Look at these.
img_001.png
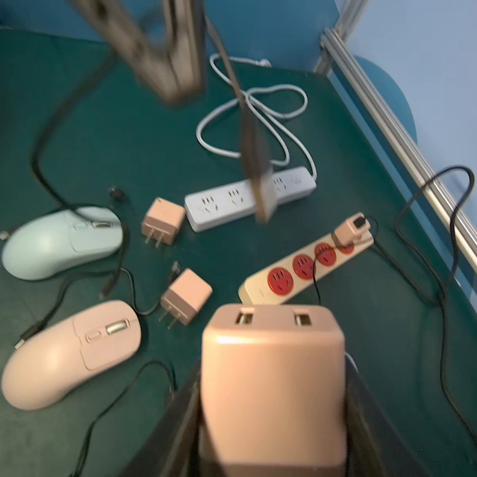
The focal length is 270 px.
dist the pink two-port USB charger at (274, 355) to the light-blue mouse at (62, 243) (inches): 12.2
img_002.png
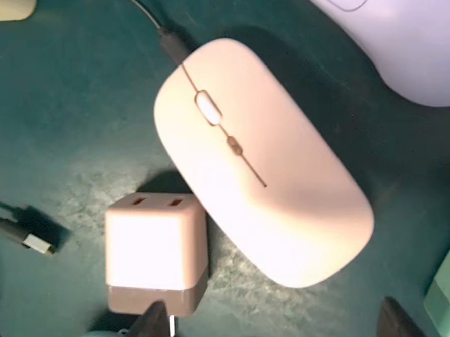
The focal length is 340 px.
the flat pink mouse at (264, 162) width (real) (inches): 2.2
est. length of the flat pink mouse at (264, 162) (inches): 4.1
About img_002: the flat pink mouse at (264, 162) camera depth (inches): 5.5
